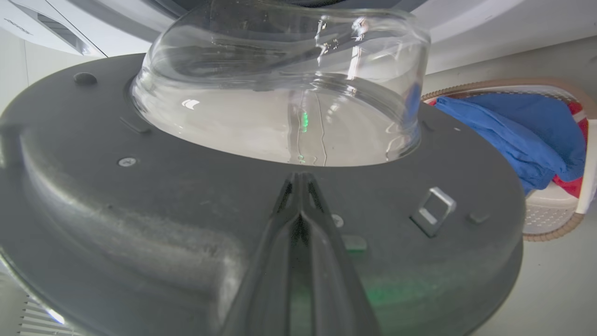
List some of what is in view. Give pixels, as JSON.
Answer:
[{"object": "glass bowl", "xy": [279, 93]}]

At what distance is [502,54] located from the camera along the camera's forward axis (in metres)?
0.392

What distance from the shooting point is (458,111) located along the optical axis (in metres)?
0.412

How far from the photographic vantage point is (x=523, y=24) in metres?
0.283

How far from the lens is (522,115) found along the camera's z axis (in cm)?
37.1

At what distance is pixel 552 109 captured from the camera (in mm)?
339

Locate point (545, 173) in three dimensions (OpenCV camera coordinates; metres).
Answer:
(0.393, 0.012, 0.341)

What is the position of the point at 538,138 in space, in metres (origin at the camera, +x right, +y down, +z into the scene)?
(0.390, -0.043, 0.351)

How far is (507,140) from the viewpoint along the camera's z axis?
0.364 meters

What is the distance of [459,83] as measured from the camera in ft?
1.520

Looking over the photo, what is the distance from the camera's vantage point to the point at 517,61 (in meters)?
0.398

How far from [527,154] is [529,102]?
0.090 metres
